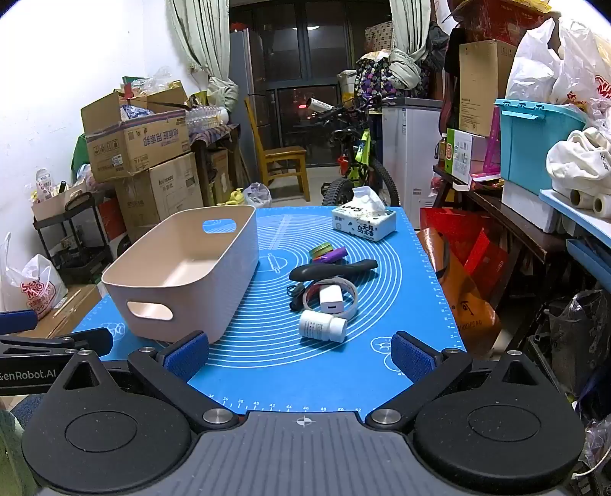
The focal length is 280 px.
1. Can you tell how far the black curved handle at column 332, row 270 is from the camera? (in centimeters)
About 47.7 centimeters
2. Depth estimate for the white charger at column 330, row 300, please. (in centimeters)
About 43.8 centimeters
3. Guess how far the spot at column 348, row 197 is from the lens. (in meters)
About 1.106 meters
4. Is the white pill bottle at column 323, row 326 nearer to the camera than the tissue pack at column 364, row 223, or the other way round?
The white pill bottle
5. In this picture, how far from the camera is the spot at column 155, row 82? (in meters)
About 1.475 meters
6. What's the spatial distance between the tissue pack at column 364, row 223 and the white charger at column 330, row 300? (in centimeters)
About 27.0 centimeters
